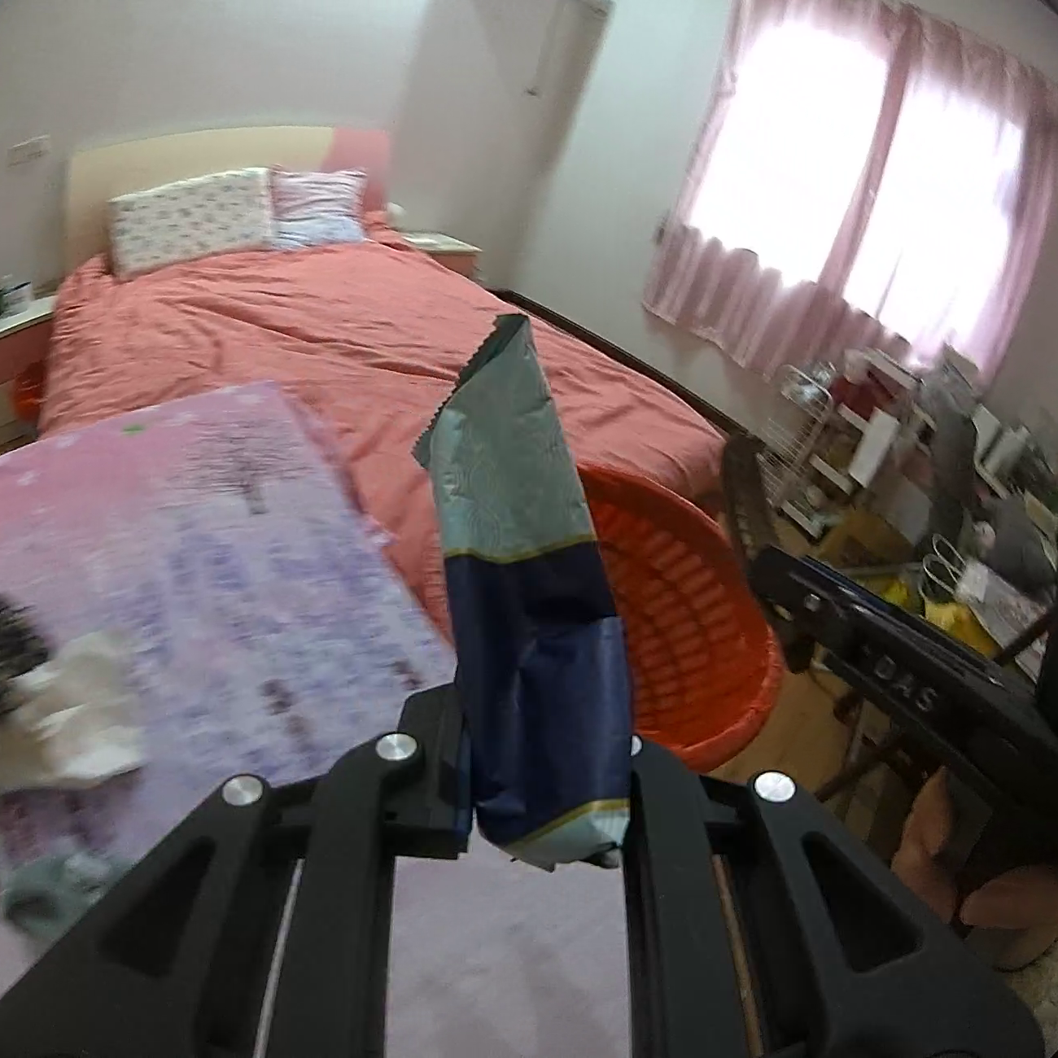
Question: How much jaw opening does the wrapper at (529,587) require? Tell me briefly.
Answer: Around 0.028 m, I'd say.

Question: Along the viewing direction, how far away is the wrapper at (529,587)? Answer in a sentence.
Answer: It's roughly 0.082 m from the lens.

